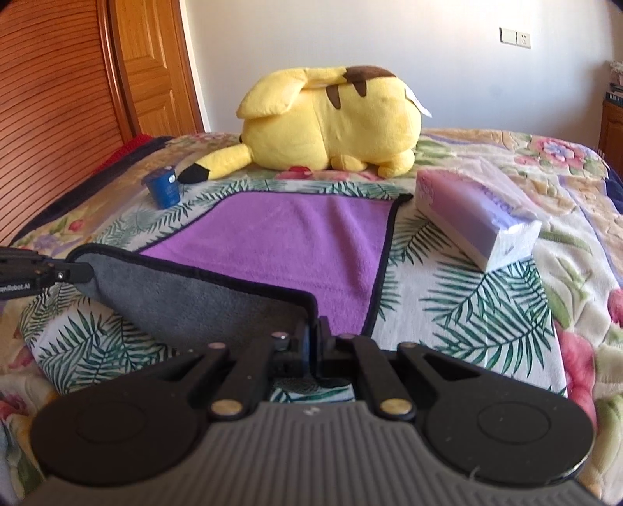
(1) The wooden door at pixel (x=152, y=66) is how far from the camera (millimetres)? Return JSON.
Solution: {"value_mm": 1233}
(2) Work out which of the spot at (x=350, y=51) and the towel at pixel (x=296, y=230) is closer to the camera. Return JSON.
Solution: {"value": "towel at pixel (x=296, y=230)"}
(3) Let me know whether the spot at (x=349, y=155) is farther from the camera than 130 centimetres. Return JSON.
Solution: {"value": false}
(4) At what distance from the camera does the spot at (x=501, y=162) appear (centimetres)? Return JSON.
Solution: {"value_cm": 54.4}
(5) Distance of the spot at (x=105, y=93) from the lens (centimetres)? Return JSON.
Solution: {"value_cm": 65.3}
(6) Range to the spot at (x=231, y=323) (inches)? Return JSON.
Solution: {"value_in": 6.3}
